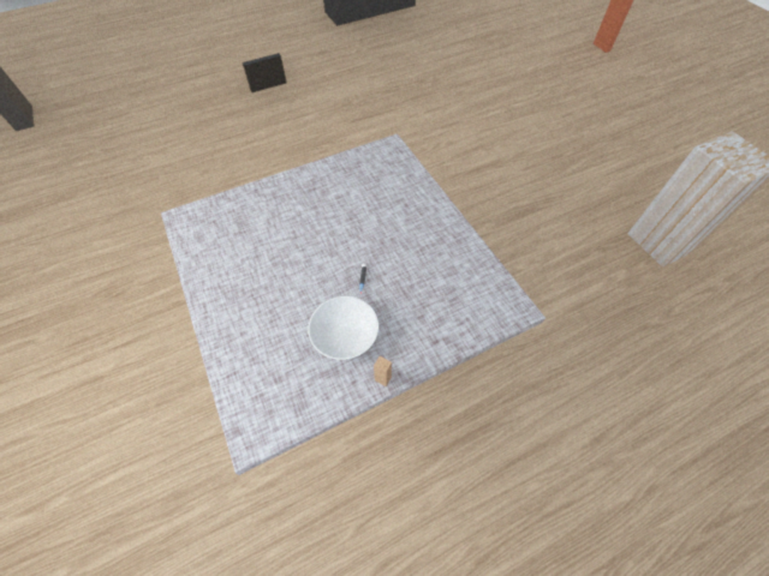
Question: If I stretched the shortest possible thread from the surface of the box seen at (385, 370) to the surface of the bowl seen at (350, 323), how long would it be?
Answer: About 4.7 centimeters

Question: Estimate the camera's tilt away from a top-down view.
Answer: About 32 degrees

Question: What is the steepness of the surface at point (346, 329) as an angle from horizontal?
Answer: About 0 degrees

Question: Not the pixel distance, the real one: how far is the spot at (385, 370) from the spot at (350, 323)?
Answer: About 21.0 centimeters

